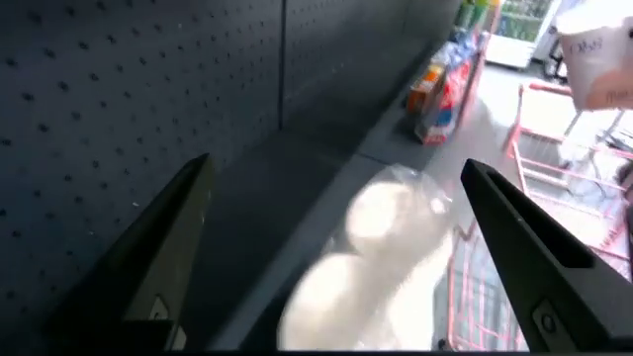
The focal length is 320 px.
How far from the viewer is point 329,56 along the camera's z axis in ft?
2.342

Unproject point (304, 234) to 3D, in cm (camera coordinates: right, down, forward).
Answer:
(-1.4, 6.6, 40.4)

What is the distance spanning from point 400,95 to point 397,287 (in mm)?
660

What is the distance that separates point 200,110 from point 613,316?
0.421m

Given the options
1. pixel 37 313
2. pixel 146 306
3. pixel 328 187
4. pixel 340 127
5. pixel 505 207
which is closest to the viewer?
pixel 146 306

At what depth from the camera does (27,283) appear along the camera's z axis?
0.943ft

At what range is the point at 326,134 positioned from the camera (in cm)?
59.7

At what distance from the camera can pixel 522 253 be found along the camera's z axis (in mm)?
86

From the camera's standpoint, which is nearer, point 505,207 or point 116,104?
point 505,207

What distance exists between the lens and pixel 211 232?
39.8cm

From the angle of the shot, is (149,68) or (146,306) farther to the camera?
(149,68)

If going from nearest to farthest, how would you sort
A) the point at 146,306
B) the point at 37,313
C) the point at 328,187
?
the point at 146,306 < the point at 37,313 < the point at 328,187

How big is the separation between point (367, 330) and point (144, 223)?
0.115m

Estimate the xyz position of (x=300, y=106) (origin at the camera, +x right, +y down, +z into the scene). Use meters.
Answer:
(-0.031, -0.151, 0.650)

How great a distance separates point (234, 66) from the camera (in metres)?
0.443

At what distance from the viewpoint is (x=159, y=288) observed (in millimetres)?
79

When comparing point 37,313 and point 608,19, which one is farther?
point 608,19

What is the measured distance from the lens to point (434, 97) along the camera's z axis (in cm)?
57.0

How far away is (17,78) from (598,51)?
76.6cm

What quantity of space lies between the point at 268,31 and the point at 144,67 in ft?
0.714

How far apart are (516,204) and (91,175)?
1.149ft

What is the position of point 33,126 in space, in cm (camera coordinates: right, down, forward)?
(-22.5, -4.4, 25.7)

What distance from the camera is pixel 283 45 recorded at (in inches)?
20.94
